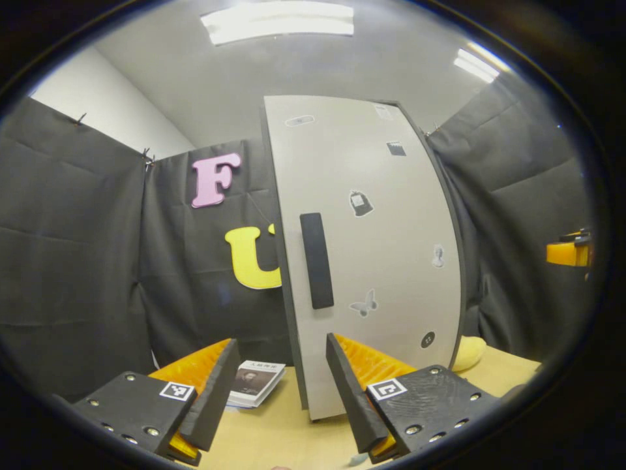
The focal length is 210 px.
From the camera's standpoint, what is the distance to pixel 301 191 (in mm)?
407

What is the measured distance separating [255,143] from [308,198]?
1.006 metres

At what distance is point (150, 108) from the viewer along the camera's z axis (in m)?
1.342

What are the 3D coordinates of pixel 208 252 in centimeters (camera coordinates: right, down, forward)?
(-52.4, 10.0, 95.0)

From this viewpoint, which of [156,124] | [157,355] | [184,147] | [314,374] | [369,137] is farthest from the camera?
[184,147]

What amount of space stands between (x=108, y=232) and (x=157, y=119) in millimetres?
1861

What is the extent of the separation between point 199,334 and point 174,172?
1.096 m

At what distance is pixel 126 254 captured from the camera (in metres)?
0.756

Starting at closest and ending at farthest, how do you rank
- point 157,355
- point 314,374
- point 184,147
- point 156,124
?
point 314,374 < point 157,355 < point 156,124 < point 184,147

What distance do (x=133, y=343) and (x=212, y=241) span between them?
774 mm

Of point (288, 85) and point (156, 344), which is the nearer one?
point (156, 344)

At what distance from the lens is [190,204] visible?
3.255 ft

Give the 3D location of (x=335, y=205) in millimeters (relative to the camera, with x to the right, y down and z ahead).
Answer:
(46, -66, 408)

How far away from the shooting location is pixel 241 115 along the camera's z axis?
2106mm

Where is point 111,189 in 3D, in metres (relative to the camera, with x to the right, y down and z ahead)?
(-1.056, -0.289, 0.690)

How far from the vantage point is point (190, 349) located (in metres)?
0.827

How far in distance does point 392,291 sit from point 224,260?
0.822 m

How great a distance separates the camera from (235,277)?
940 mm

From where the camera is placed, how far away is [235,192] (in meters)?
1.057

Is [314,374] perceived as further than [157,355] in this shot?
No

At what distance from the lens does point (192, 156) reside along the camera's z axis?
1.077 m

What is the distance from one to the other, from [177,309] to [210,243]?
45.5 cm

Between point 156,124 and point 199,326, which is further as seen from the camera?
point 156,124
